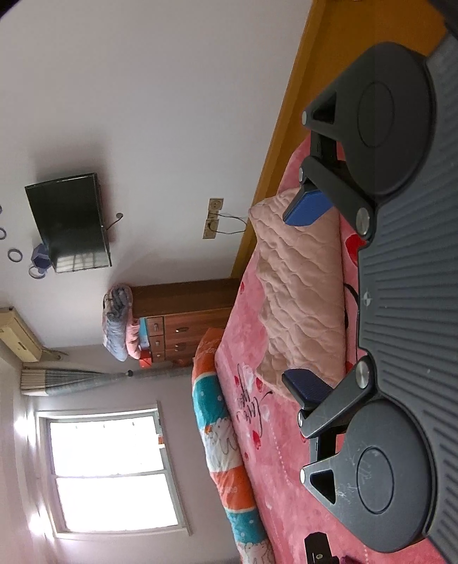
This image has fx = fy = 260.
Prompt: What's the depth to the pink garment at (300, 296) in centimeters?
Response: 44.9 cm

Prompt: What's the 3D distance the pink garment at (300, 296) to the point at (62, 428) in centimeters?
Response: 288.0 cm

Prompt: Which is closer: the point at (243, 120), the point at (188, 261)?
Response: The point at (243, 120)

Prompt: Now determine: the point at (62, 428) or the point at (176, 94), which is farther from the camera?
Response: The point at (62, 428)

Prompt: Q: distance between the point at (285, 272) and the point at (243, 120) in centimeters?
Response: 107.3 cm

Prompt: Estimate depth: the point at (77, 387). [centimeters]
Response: 219.7 cm

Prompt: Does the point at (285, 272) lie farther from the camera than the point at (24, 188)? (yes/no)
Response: No

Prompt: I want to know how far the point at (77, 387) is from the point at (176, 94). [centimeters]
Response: 259.1 cm

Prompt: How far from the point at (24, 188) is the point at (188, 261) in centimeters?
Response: 123.1 cm

